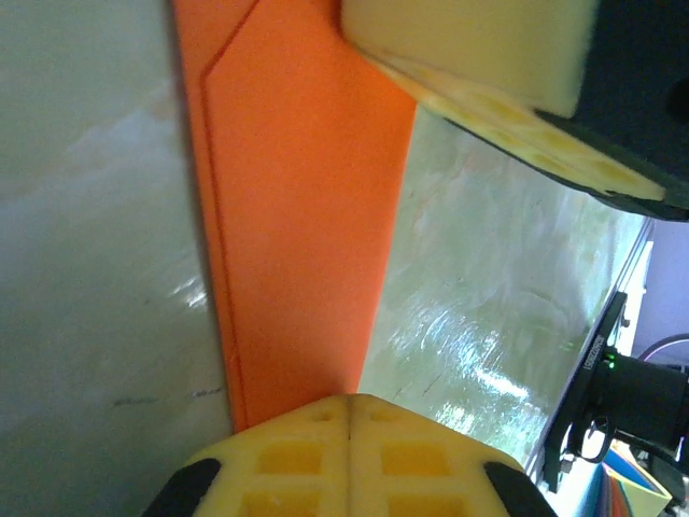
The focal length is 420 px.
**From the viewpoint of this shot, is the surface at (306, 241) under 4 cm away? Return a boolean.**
false

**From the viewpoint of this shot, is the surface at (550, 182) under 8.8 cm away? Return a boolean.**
false

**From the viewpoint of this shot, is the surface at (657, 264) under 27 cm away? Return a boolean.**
false

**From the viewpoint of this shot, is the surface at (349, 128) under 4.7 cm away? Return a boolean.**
false

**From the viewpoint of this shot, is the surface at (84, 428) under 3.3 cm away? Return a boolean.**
false

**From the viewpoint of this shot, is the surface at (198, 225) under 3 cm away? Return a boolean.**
false

